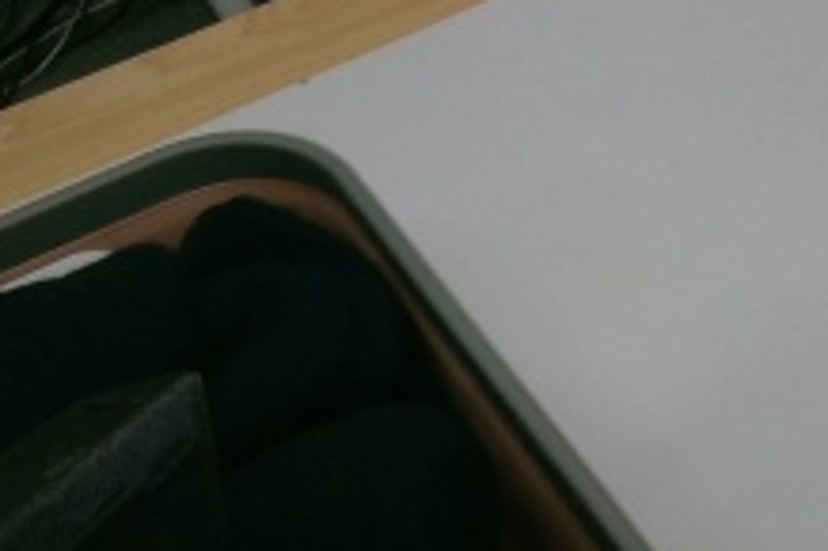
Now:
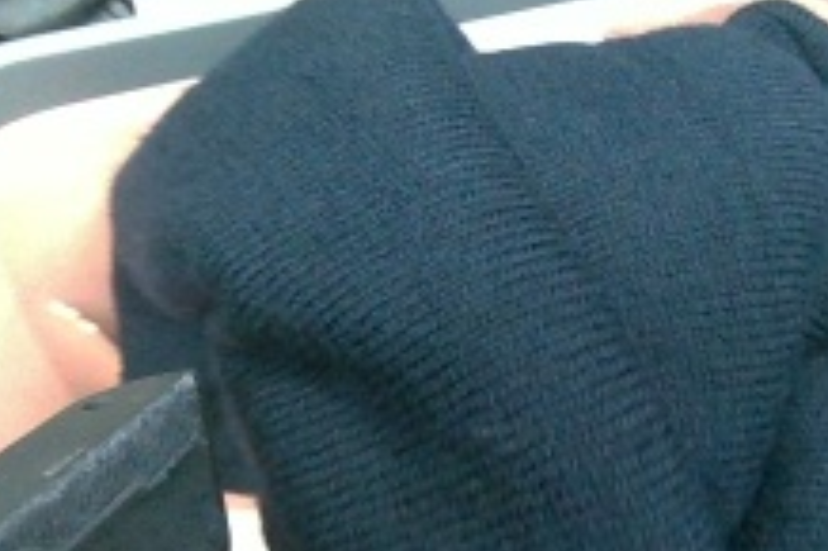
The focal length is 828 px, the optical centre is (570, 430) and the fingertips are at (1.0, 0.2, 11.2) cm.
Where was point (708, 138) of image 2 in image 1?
[71, 344]
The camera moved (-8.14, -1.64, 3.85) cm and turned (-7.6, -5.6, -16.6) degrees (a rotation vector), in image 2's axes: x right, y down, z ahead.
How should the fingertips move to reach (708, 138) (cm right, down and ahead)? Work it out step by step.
Match in image 1: (71, 344)
Lens distortion: small
Corrected for the turn = (71, 344) rotated by (7.6, 5.6, 16.6) degrees = (219, 113)
Disparity in x = 219 - 708 = -489 px
Pixels from centre = 219 - 570 = -351 px
Depth = (focal length * move right - pixels from centre * move ahead) / disparity = (828 * (-8.14) - (-351) * 3.85) / (-489) = (-6739.92 - (-1351.35)) / (-489) = -5388.57 / (-489) = 11.0 cm
Right of the camera = (x - centre x) * depth / focal length = (708 - 570) * 11.0 / 828 = 1.8 cm
Down from the camera = (y - centre y) * depth / focal length = (138 - 430) * 11.0 / 828 = -3.9 cm
From the fingertips = (right, down, depth) - fingertips = (1.8, -3.9, 11.0) - (1.0, 0.2, 11.2) = (0.8, -4.1, -0.2) cm
If I closed now, would that point be between the fingertips? no
